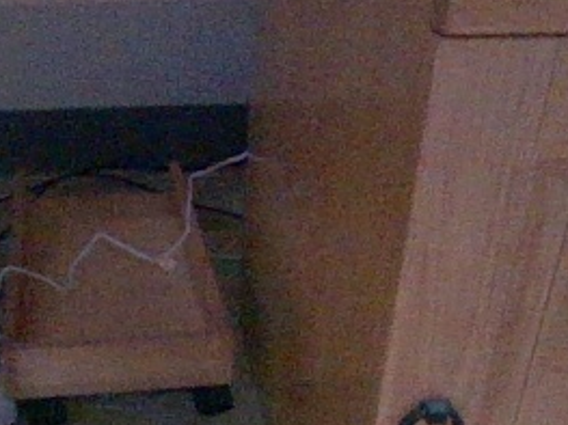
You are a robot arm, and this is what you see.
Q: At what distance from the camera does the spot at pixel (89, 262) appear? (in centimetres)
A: 113 cm
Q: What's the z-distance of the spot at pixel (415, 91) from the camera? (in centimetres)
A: 46 cm
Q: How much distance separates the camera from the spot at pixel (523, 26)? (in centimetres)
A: 43 cm
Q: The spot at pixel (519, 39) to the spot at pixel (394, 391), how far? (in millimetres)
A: 217 mm
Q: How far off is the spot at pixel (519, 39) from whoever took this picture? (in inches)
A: 17 in
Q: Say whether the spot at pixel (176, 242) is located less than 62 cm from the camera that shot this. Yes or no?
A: No
